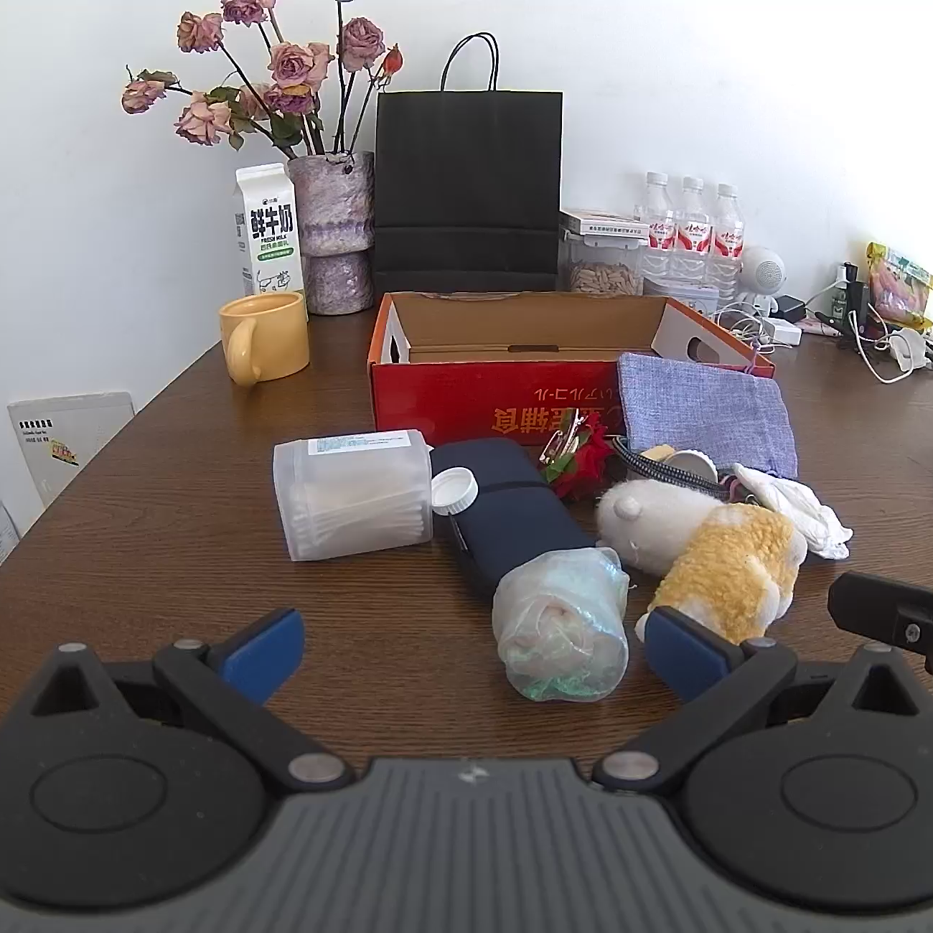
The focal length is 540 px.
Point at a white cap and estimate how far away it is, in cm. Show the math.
Pixel: (456, 487)
Edge pixels: (431, 492), (478, 489)
Apparent size = √((478 − 431)² + (492 − 489)²) = 47 px
Actual size ≈ 2.7 cm
Depth = focal length × actual size ÷ apparent size = 540 × 2.7 ÷ 47 = 31.0 cm
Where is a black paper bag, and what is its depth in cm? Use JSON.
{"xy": [468, 166], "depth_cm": 63.8}
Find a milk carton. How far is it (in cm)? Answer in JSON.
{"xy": [264, 192], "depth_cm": 59.6}
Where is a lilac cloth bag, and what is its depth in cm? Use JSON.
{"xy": [730, 416], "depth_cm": 37.5}
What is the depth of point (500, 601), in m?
0.219
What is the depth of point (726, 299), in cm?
78.4
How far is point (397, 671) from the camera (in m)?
0.240
